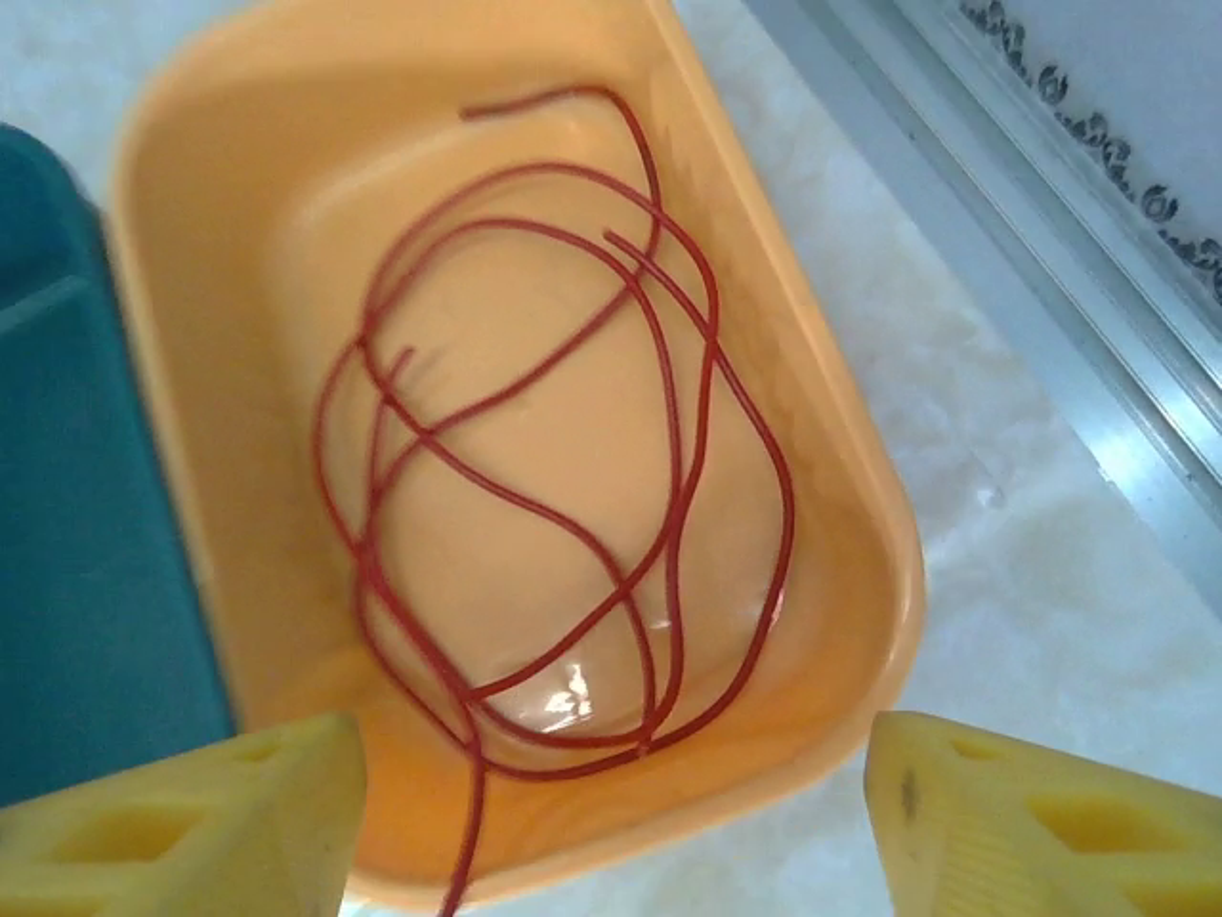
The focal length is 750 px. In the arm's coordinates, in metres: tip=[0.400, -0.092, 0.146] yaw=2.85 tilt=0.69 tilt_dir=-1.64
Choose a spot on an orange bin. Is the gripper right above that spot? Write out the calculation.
Orange bin: at (842, 478)
Where the gripper would land: (693, 683)
Error right in the image: about 0.039 m
Error up in the image: about 0.049 m
Image right, in the arm's axes = (cos(yaw), sin(yaw)) = (cos(2.85), sin(2.85)) = (-0.958, 0.287)
Image up, in the arm's axes = (-sin(yaw), cos(yaw)) = (-0.287, -0.958)
Move = error right * image right + error up * image up = 0.039 * (-0.958, 0.287) + 0.049 * (-0.287, -0.958) = (-0.051, -0.036) m
Target = tip + move = (0.400, -0.092) + (-0.051, -0.036) = (0.349, -0.128) m
Length of the move = sqrt((-0.051)^2 + (-0.036)^2) = 0.062 m
Lined up (within 0.02 m)? 0.062 >= 0.02, so no
